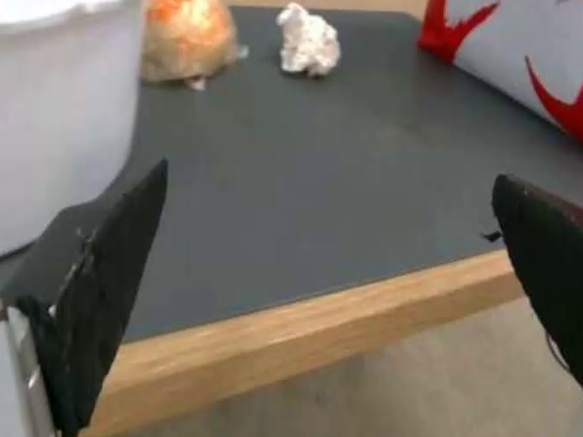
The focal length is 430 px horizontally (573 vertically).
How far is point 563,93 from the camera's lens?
0.357 metres

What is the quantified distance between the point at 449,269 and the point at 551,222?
0.139m

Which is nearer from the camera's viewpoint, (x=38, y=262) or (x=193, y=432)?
(x=38, y=262)

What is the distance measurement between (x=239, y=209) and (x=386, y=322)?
9.4 cm

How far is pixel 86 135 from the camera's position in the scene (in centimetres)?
19.9

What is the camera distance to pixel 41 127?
0.567 ft

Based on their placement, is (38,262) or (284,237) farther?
(284,237)

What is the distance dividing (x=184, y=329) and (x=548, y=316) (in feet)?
0.456

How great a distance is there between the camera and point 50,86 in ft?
0.549

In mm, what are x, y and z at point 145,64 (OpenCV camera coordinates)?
(-112, -89, 321)

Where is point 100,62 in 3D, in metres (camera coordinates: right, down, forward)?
(-0.085, -0.052, 0.187)

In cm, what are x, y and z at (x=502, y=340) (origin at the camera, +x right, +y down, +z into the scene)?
(64.1, 27.7, 129.7)

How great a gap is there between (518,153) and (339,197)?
17.4cm

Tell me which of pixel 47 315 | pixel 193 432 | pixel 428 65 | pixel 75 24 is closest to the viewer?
pixel 47 315

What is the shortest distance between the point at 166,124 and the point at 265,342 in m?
0.160

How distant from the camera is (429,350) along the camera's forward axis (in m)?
1.236

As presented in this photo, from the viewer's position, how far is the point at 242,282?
0.210 meters

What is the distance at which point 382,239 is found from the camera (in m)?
0.247

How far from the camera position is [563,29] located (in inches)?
13.30

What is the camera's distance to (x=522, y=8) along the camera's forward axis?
36.4 cm

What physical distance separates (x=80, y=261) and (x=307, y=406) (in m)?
1.026

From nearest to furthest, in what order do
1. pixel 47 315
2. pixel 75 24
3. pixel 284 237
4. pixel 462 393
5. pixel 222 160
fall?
pixel 47 315, pixel 75 24, pixel 284 237, pixel 222 160, pixel 462 393

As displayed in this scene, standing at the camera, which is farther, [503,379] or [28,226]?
[503,379]
